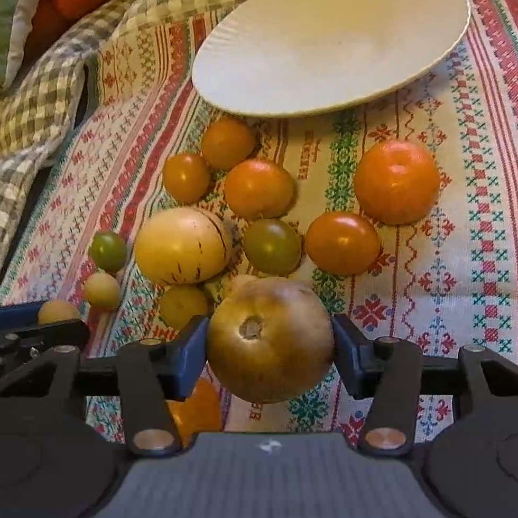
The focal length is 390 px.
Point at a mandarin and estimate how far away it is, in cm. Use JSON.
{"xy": [396, 177], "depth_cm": 17.8}
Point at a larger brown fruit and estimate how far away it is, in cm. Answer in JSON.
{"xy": [270, 335], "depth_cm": 11.7}
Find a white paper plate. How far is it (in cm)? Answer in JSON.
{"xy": [334, 37], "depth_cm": 30.0}
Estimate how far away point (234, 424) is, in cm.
18.0
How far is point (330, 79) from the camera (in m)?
0.271
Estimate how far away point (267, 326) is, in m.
0.118
